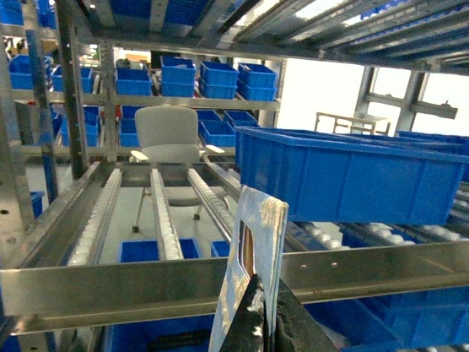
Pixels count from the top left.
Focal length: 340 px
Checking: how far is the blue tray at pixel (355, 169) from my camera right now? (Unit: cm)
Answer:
about 73.0 centimetres
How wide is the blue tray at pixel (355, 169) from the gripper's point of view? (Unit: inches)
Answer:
about 7.1 inches
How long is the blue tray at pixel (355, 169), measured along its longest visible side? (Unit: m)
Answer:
about 0.535 metres
